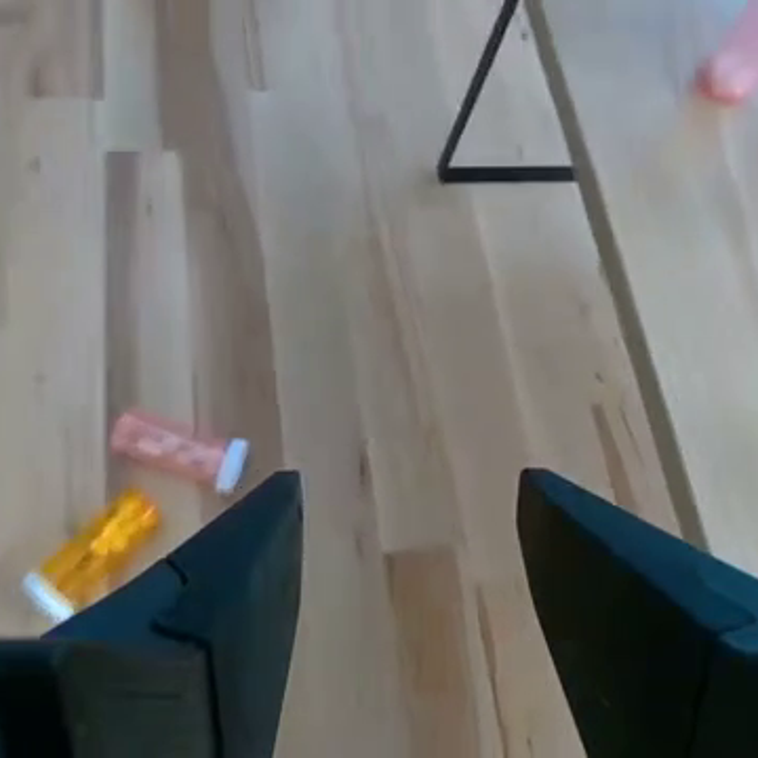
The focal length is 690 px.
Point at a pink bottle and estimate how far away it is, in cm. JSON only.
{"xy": [175, 447], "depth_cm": 33.8}
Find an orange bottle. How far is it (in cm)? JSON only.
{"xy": [91, 552], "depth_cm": 30.7}
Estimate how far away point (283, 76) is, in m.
0.441
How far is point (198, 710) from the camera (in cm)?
5.6
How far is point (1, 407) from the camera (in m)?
0.335
